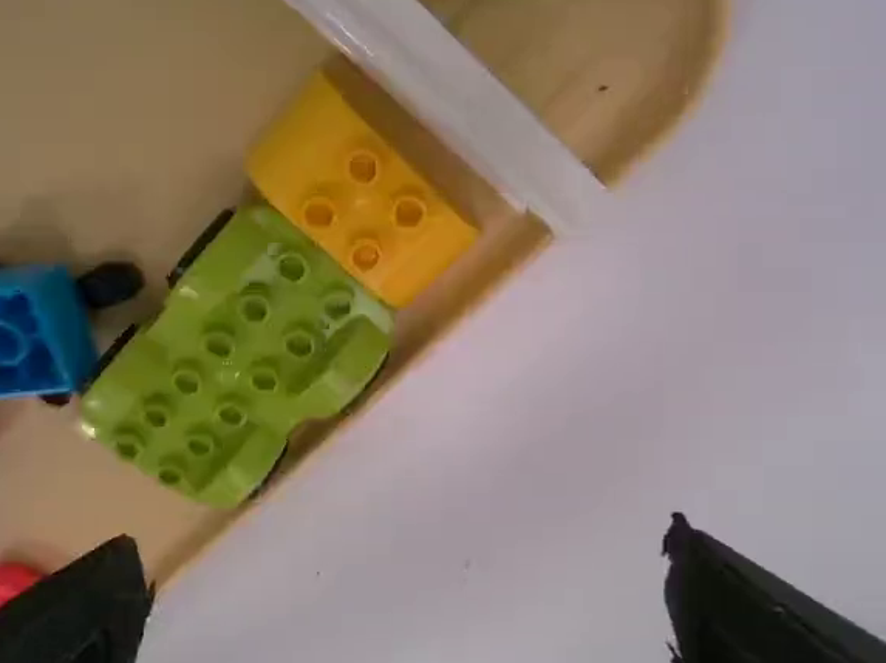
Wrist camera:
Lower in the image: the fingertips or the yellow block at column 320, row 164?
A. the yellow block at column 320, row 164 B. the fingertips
B. the fingertips
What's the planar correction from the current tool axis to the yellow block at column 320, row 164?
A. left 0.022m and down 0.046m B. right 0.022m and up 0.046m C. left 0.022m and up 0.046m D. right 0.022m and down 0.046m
C. left 0.022m and up 0.046m
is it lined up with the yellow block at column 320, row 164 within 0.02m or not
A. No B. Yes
A. No
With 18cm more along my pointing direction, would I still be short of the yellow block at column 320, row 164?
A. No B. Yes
A. No
